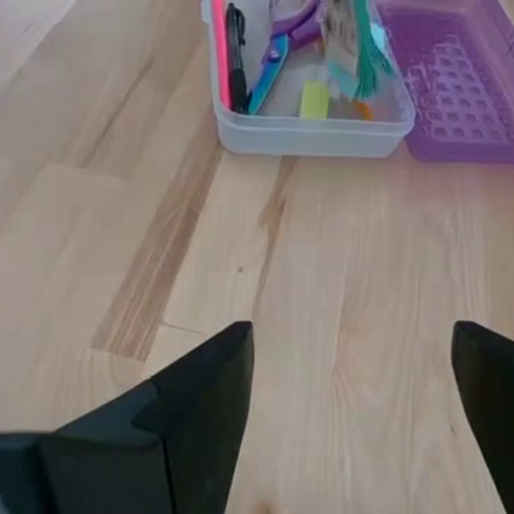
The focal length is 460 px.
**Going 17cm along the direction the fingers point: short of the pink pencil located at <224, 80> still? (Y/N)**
Y

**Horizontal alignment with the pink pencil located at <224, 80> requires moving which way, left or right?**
left

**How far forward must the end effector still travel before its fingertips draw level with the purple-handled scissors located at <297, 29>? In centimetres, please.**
~29.7cm

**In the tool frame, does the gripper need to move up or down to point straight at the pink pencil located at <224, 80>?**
up

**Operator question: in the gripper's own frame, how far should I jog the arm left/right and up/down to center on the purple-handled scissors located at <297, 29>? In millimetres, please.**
left 19mm, up 97mm

